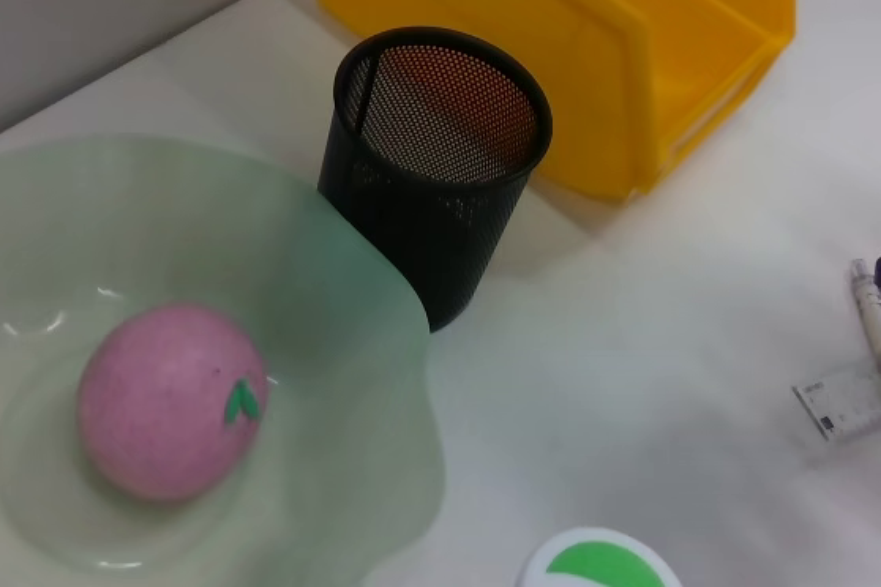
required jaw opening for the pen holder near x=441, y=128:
8 centimeters
